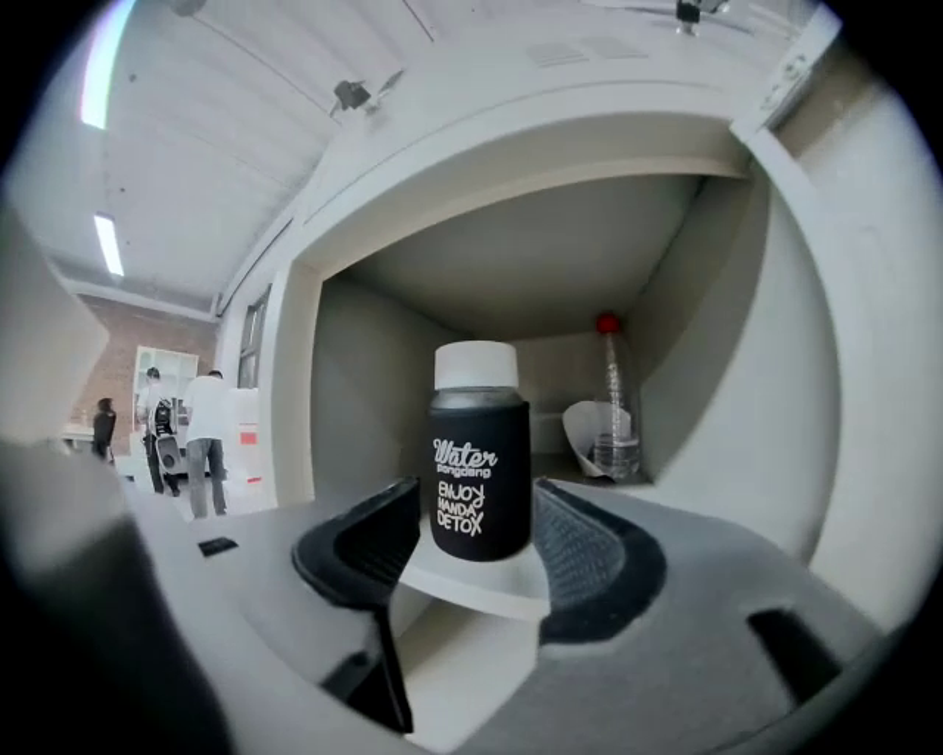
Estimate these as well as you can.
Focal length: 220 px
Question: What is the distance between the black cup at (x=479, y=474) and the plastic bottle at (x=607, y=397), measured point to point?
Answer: 26.8 cm

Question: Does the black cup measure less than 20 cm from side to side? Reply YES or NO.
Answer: YES

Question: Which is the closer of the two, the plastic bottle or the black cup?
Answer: The black cup

